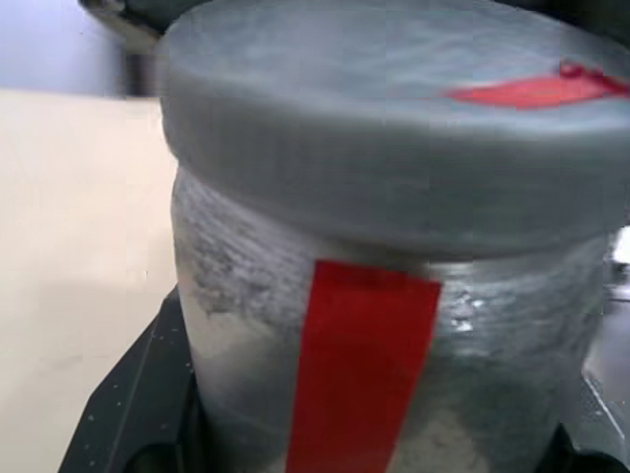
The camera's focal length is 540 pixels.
**Question:** Tell me the distance from the viewpoint to pixel x=148, y=359. In mm, please. Tell me briefly.
**Answer:** Around 66 millimeters.

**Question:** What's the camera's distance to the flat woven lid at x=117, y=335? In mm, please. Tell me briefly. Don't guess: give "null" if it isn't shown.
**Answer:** null

**Question:** How far is pixel x=86, y=0 to pixel x=527, y=129? In mm, please. Tell me briefly.
**Answer:** The distance is about 51 millimeters.

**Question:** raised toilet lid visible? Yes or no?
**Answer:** no

